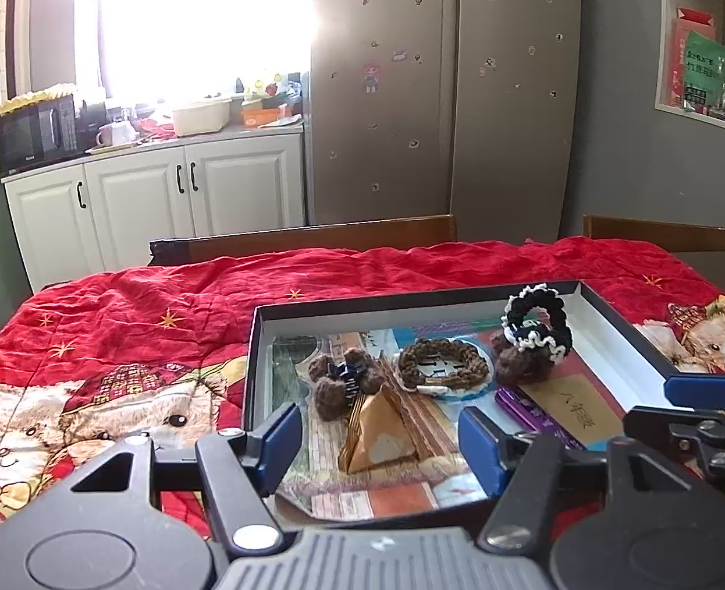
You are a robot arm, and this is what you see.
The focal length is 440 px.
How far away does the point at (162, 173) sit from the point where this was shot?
Roughly 1.52 m.
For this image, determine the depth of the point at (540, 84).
Roughly 1.25 m.
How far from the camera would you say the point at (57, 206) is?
Roughly 1.47 m.
